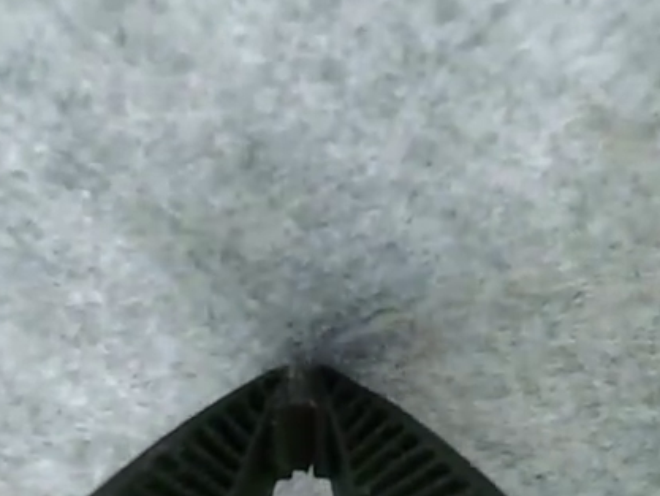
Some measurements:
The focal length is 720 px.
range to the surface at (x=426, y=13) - 91 mm
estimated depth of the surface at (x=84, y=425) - 123 mm
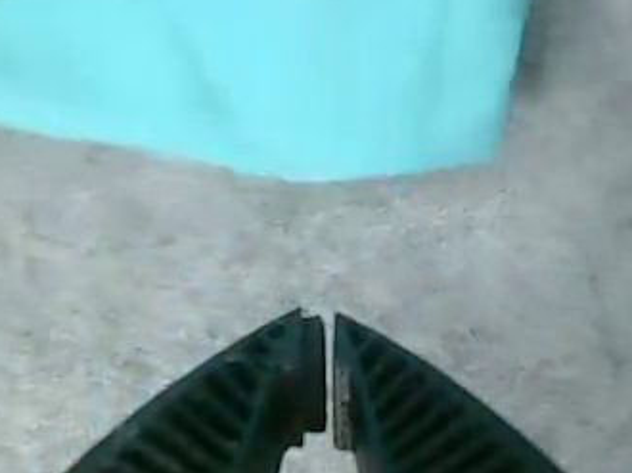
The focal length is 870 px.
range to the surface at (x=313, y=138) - 177 mm
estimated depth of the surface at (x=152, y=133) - 182 mm
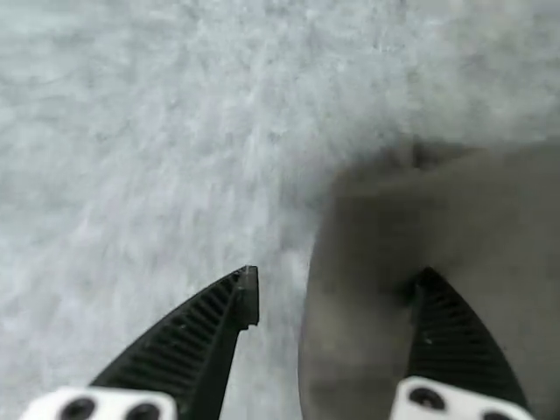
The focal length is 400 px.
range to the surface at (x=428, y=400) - 75 mm
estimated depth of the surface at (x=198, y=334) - 94 mm
